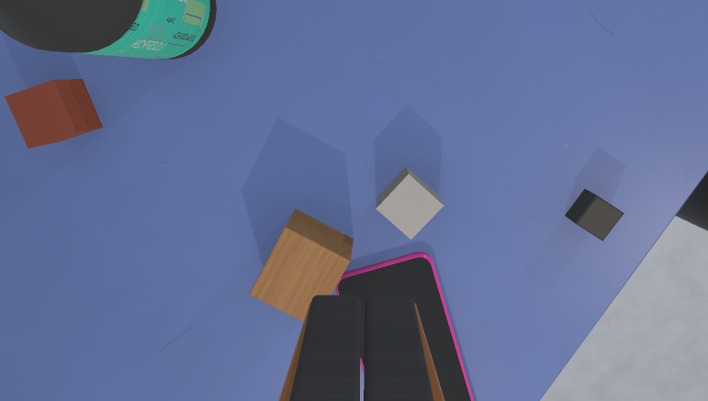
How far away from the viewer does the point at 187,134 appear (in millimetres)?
385

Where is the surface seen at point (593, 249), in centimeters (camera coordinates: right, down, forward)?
(17.2, 3.5, 39.2)

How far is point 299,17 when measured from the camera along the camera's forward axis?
1.196 ft

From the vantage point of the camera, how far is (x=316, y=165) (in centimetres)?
38.6

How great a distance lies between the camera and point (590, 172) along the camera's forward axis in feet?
1.245

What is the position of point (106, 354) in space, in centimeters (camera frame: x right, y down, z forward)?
(-19.1, 11.9, 42.6)

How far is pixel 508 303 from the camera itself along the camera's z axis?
0.403m

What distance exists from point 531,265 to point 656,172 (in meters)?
0.107

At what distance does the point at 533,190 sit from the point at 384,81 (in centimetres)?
12.9

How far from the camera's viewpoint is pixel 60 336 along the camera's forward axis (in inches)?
16.69

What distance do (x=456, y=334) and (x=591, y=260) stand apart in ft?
0.367

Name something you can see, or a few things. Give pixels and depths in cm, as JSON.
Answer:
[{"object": "cube", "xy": [409, 203], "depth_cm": 35.7}, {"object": "block", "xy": [302, 265], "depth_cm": 35.2}, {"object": "phone", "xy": [433, 316], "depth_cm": 39.9}]

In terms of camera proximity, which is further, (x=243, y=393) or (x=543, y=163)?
(x=243, y=393)

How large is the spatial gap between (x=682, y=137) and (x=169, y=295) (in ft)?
1.253

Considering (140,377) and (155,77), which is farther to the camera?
(140,377)

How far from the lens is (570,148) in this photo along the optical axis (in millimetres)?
376

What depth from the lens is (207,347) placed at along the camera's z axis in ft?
1.382
